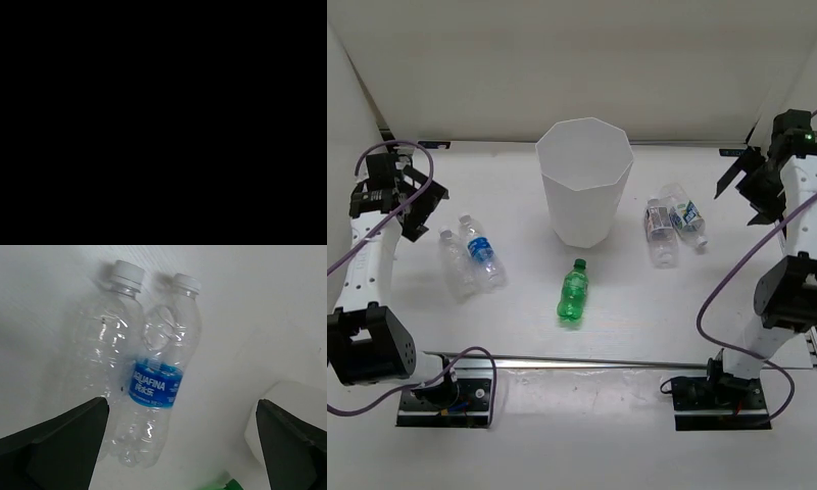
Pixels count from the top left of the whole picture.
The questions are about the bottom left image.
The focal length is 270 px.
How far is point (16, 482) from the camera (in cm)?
7.6
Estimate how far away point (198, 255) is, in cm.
32.9
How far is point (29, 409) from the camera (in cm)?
29.4
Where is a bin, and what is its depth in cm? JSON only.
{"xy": [318, 413], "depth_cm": 36.2}
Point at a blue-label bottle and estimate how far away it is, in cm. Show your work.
Position in the image: (155, 392)
Edge pixels: (135, 364), (182, 377)
Span in the image = sqrt((182 - 135)^2 + (377 - 364)^2) = 49 px
Real span ≈ 5.4 cm
Distance = focal length * real span / span in the image = 270 * 5.4 / 49 = 29.8 cm
